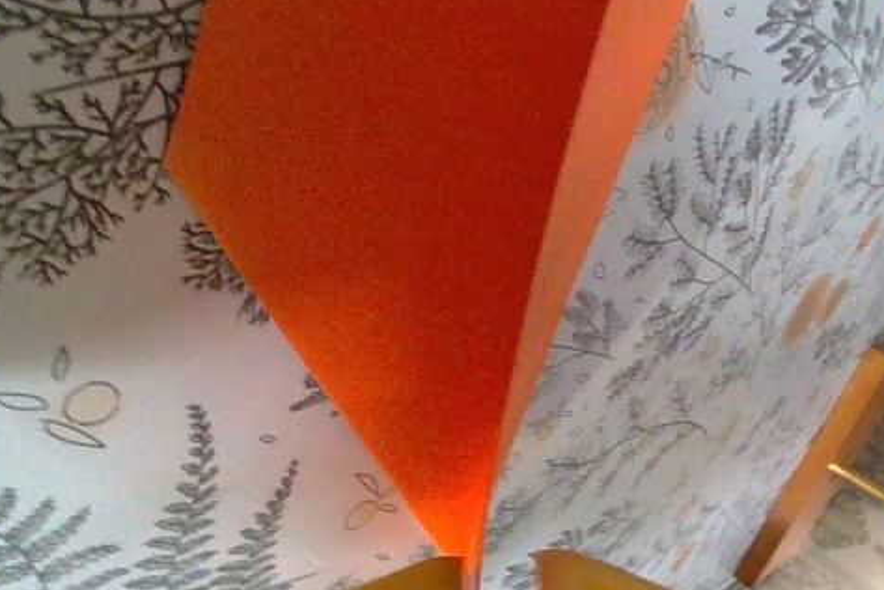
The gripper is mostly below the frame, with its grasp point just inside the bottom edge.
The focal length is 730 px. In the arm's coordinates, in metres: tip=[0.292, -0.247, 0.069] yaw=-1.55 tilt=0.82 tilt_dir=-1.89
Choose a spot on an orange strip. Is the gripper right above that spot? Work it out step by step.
Orange strip: at (398, 12)
Spot straight below the gripper: (273, 385)
Offset right in the image ≈ 0.010 m
Offset up in the image ≈ 0.065 m
Image right, in the arm's axes = (cos(yaw), sin(yaw)) = (cos(-1.55), sin(-1.55)) = (0.021, -1.000)
Image up, in the arm's axes = (-sin(yaw), cos(yaw)) = (1.000, 0.021)
Move = offset right * image right + offset up * image up = 0.010 * (0.021, -1.000) + 0.065 * (1.000, 0.021) = (0.065, -0.009) m
New position = tip + move = (0.292, -0.247) + (0.065, -0.009) = (0.357, -0.256) m
Length of the move = sqrt(0.065^2 + (-0.009)^2) = 0.066 m
Lined up (within 0.02 m)? 0.066 >= 0.02, so no
